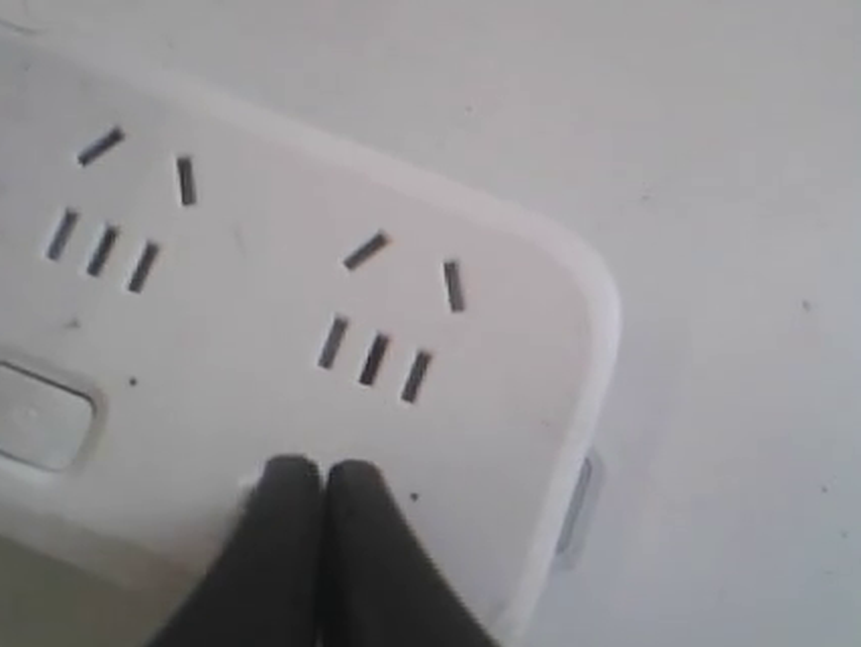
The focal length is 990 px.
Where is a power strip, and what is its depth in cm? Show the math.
Position in the image: (37, 292)
Edges: (15, 537), (176, 81)
Size in the image = sqrt((176 - 15)^2 + (537 - 81)^2) = 484 px
Physical size: about 6.0 cm
Depth = focal length * physical size / size in the image = 990 * 6.0 / 484 = 12.3 cm
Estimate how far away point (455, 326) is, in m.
0.12
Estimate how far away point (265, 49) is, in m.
0.18
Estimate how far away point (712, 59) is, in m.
0.19
